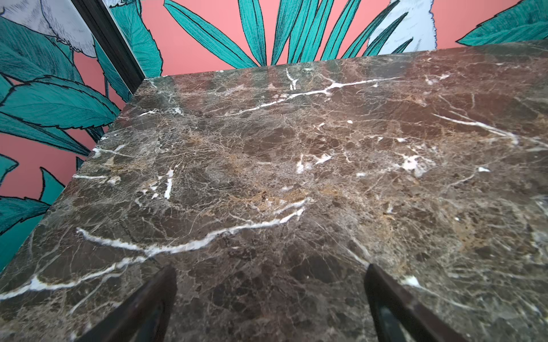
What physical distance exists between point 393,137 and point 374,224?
11.5 cm

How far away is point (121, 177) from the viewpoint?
231 millimetres

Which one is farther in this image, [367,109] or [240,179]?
[367,109]

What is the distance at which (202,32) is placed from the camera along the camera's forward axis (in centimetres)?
36.1

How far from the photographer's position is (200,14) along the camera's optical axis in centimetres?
34.2

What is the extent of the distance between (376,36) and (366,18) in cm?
4.0

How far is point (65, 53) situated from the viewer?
28.9cm

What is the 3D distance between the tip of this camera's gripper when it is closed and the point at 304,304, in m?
0.069

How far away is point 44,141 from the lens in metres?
0.254

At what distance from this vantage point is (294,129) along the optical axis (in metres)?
0.255

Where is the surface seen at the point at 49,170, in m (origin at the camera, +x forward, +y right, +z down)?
(0.258, -0.295, 0.008)

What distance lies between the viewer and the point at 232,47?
1.248 ft

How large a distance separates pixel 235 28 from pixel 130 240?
358 millimetres

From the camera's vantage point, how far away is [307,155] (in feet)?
0.740

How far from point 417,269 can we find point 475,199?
92 millimetres

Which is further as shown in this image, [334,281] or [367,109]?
[367,109]

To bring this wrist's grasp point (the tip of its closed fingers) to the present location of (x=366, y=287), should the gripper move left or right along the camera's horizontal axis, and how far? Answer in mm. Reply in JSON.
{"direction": "right", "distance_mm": 49}

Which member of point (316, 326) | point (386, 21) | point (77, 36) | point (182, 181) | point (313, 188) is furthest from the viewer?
point (386, 21)

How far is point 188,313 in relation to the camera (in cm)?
14.3

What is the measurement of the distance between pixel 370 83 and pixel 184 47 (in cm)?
34.8

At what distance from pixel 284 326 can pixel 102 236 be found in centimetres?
18.6

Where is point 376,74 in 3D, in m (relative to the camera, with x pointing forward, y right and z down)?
(0.317, 0.178, -0.140)

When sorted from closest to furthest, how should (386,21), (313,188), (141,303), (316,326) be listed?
1. (141,303)
2. (316,326)
3. (313,188)
4. (386,21)

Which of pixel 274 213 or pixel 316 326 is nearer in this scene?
pixel 316 326

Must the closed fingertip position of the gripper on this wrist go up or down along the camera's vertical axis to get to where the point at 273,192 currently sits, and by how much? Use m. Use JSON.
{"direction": "up", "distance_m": 0.024}

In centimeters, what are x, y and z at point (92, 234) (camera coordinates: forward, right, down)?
(19.0, -17.4, 6.4)

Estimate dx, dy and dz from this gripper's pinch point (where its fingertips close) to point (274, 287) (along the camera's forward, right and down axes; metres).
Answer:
(0.054, 0.006, 0.038)
